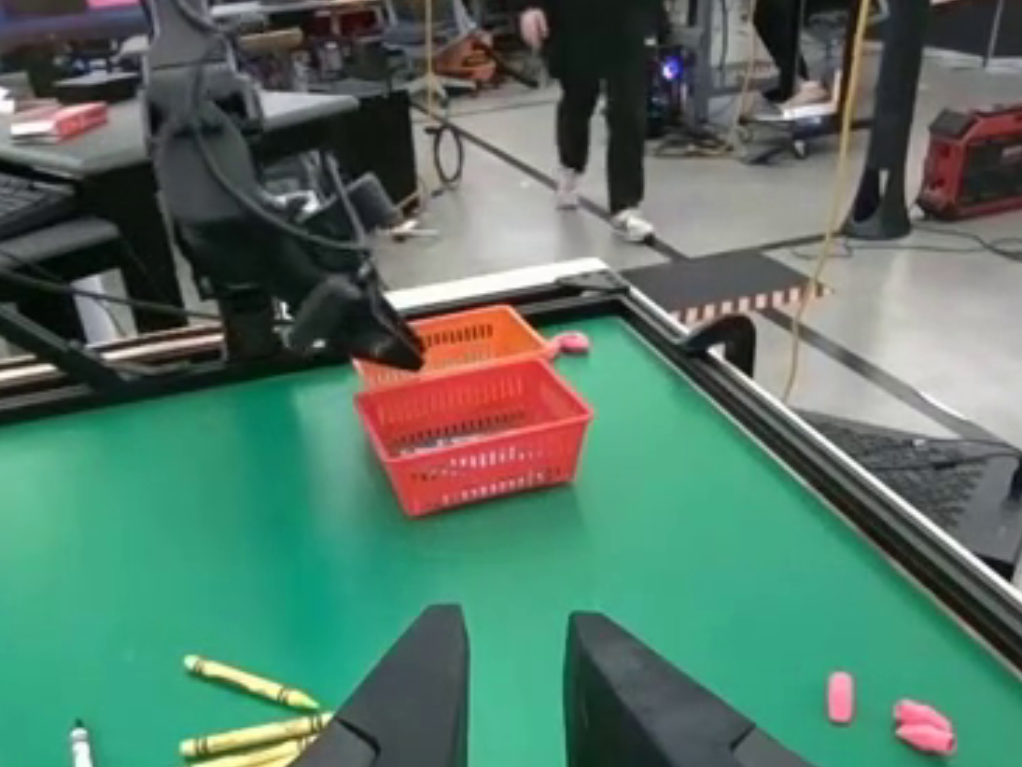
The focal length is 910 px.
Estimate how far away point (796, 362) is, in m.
2.508
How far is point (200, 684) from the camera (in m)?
0.518
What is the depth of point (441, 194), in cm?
404.9
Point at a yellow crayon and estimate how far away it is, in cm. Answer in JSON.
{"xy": [200, 664], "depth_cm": 52.6}
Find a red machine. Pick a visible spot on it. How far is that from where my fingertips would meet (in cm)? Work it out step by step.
Where the fingertips would meet: at (518, 650), depth ≈ 10.9 cm
Red machine: at (995, 144), depth ≈ 328.3 cm
Forward = object depth - fingertip depth = 328.3 - 10.9 = 317.4 cm
Right of the fingertips ≈ 205.1 cm
Down from the fingertips ≈ -130.2 cm
Total distance = √(forward² + right² + down²) = √(317.4² + 205.1² + (-130.2)²) = 399.7 cm
